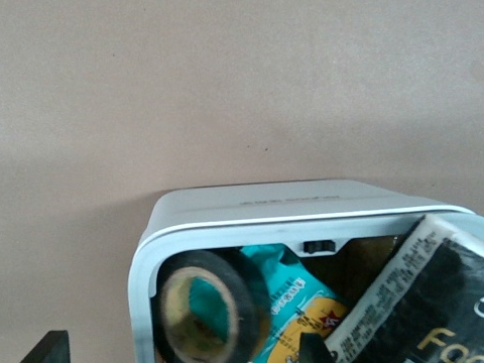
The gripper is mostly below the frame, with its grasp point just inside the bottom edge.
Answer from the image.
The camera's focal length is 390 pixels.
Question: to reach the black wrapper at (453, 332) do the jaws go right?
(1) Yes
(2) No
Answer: (1)

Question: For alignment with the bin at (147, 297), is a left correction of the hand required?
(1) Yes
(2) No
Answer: (1)

